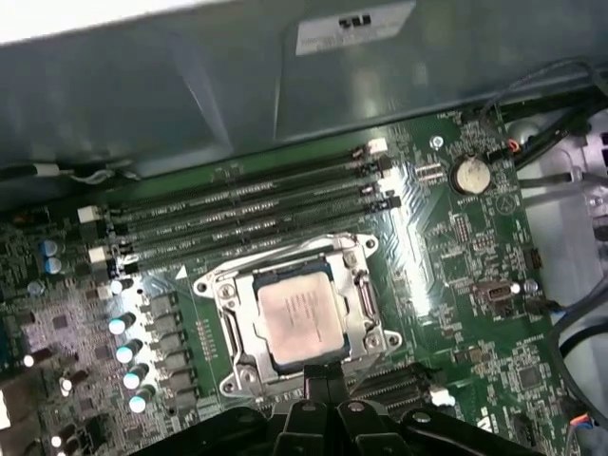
(1) the depth at the spot at pixel <282, 66>?
[A] 0.21 m
[B] 0.79 m
[C] 0.11 m
[D] 0.41 m
Solution: [C]
(2) Camera distance of the cpu cover at <361, 302>?
[A] 0.20 m
[B] 0.12 m
[C] 0.34 m
Solution: [A]
(3) Is the spot at pixel <402, 294> or the spot at pixel <367, 402> the nearer one?
[A] the spot at pixel <367, 402>
[B] the spot at pixel <402, 294>
Solution: [A]
